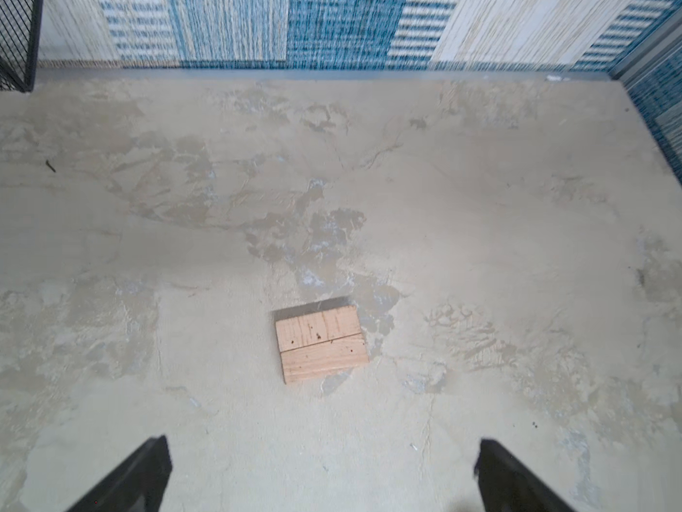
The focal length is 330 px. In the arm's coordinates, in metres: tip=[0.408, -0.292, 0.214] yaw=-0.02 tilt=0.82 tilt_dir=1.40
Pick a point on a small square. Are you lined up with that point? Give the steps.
Small square: pixel (322, 344)
Going straight down, the gripper lands at: (283, 389)
Gap right in the picture ≈ 0.032 m
Gap up in the picture ≈ 0.034 m
Picture right, in the arm's axes = (cos(yaw), sin(yaw)) = (cos(-0.02), sin(-0.02)) = (1.000, -0.020)
Picture up, in the arm's axes = (-sin(yaw), cos(yaw)) = (0.020, 1.000)
Move = gap right × picture right + gap up × picture up = 0.032 × (1.000, -0.020) + 0.034 × (0.020, 1.000) = (0.033, 0.033) m
Target = tip + move = (0.408, -0.292) + (0.033, 0.033) = (0.441, -0.259) m
Distance to move = √(0.033² + 0.033²) = 0.047 m
Lined up (within 0.02 m)? 0.047 ≥ 0.02, so no
